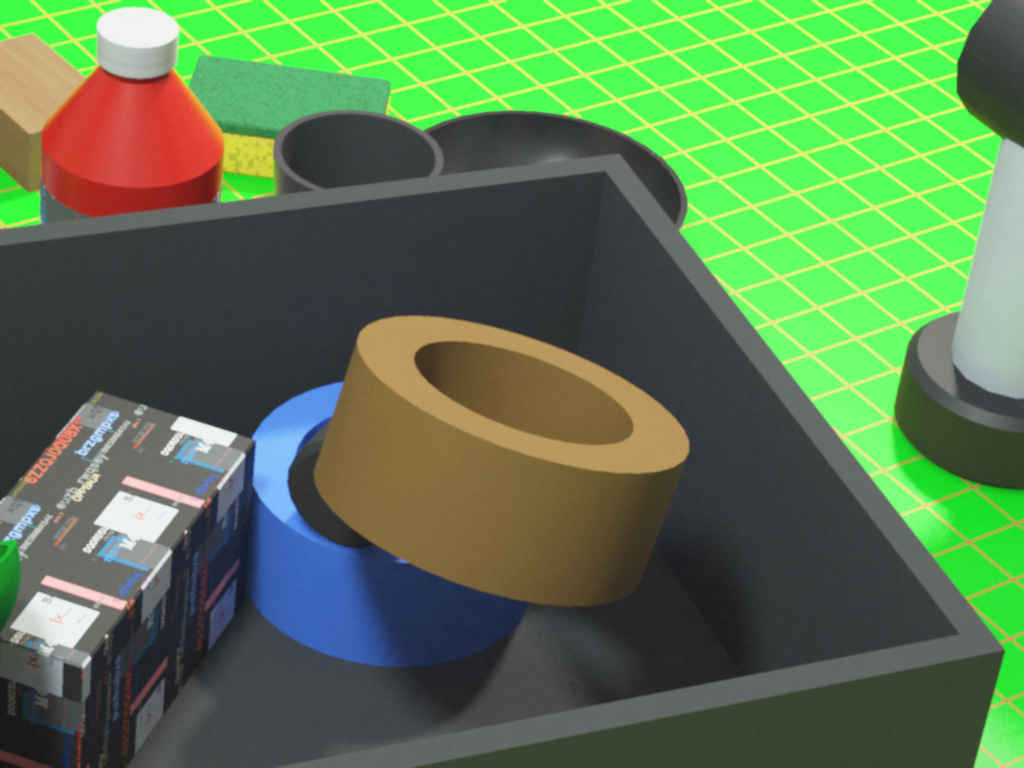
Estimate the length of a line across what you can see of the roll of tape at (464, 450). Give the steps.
Physical size ≈ 11.2 cm
Opposite edges: (335, 407), (663, 517)
Apparent size = √((663 - 335)² + (517 - 407)²) = 346 px
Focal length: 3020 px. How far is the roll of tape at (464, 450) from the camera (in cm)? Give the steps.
Distance = focal length × physical size / apparent size = 3020 × 11.2 / 346 = 97.8 cm
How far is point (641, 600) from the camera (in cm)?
112.8
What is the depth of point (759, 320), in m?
1.29
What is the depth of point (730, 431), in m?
1.08
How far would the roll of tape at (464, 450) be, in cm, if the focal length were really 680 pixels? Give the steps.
Distance = focal length × physical size / apparent size = 680 × 11.2 / 346 = 22.0 cm
